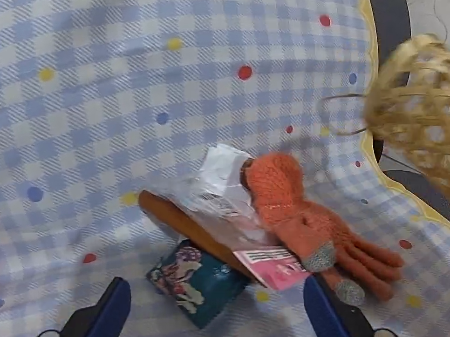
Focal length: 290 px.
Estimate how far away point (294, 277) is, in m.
0.169
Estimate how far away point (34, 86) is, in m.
0.168
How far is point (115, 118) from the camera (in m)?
0.222
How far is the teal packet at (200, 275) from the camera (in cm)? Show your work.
True span: about 4.2 cm
Opposite edges: (175, 302), (217, 258)
Span in pixels = sqrt((217 - 175)^2 + (302 - 258)^2) = 61 px
Depth = focal length * true span / span in pixels = 290 * 4.2 / 61 = 20.0 cm
